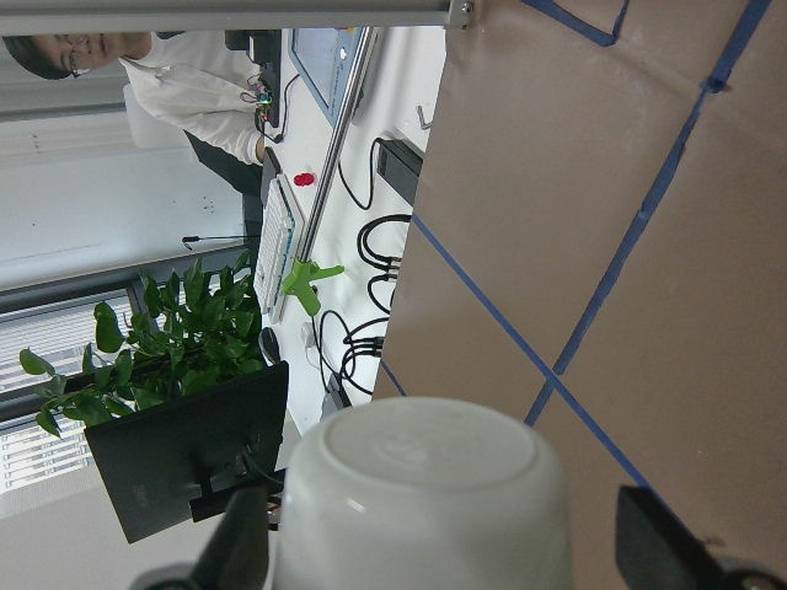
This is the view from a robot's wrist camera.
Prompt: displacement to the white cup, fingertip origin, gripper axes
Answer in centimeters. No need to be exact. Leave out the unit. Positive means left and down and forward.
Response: (1, -2, -5)

